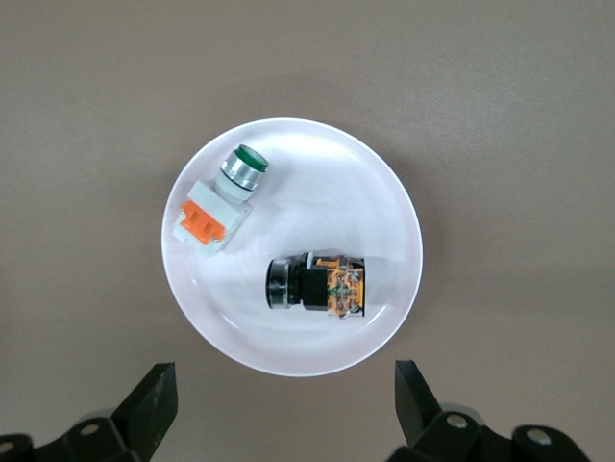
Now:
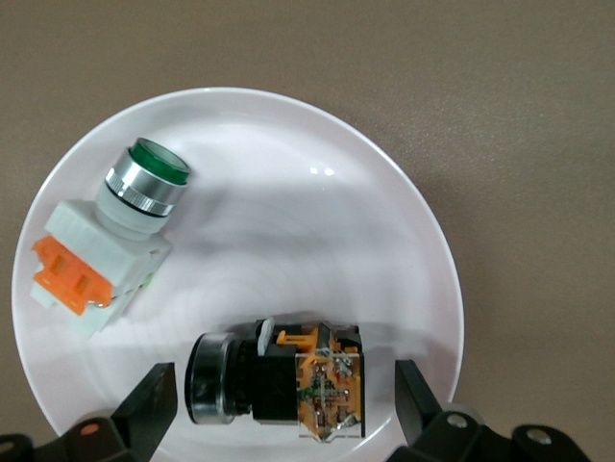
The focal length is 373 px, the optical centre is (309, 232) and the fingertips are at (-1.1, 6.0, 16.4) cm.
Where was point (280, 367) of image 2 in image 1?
[319, 275]
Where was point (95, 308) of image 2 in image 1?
[213, 242]
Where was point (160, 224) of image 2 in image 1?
[250, 195]
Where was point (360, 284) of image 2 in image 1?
[366, 234]
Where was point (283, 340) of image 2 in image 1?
[320, 263]
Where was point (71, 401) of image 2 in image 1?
[193, 297]
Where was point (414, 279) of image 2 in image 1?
[397, 232]
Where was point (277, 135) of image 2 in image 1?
[319, 143]
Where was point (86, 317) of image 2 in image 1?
[208, 247]
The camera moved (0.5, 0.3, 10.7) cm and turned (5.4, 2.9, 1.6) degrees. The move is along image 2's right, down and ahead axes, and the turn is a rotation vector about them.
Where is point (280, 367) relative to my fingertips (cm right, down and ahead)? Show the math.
Match in image 1: (319, 275)
Lens distortion: small
With the camera's turn undone = (319, 275) rotated by (-5.4, -2.9, -1.6) degrees = (302, 311)
Disparity in y = 311 − 367 = -56 px
Pixels from centre = 311 − 232 = 79 px
Depth = (focal length × move down − pixels from centre × move ahead) ÷ disparity = (373 × 0.3 − 79 × 10.7) ÷ (-56) = (111.9 − 845.3) ÷ (-56) = -733.4 ÷ (-56) = 13.1 cm
Right of the camera = (x − centre x) × depth ÷ focal length = (280 − 309) × 13.1 ÷ 373 = -1.0 cm
Down from the camera = (y − centre y) × depth ÷ focal length = (367 − 232) × 13.1 ÷ 373 = 4.7 cm
Offset = (right, down, depth) − fingertips = (-1.0, 4.7, 13.1) − (-1.1, 6.0, 16.4) = (0.1, -1.3, -3.3) cm
Is that point where the fingertips would close? maybe
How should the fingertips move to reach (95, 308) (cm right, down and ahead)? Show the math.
Match in image 1: (213, 242)
Lens distortion: small
With the camera's turn undone = (213, 242) rotated by (-5.4, -2.9, -1.6) degrees = (193, 281)
Disparity in x = 193 − 95 = 98 px
Pixels from centre = 193 − 309 = -116 px
Depth = (focal length × move right − pixels from centre × move ahead) ÷ disparity = (373 × 0.5 − (-116) × 10.7) ÷ 98 = (186.5 − (-1241.2)) ÷ 98 = 1427.7 ÷ 98 = 14.6 cm
Right of the camera = (x − centre x) × depth ÷ focal length = (95 − 309) × 14.6 ÷ 373 = -8.4 cm
Down from the camera = (y − centre y) × depth ÷ focal length = (308 − 232) × 14.6 ÷ 373 = 3.0 cm
Offset = (right, down, depth) − fingertips = (-8.4, 3.0, 14.6) − (-1.1, 6.0, 16.4) = (-7.3, -3.0, -1.8) cm
Is that point where the fingertips would close? no
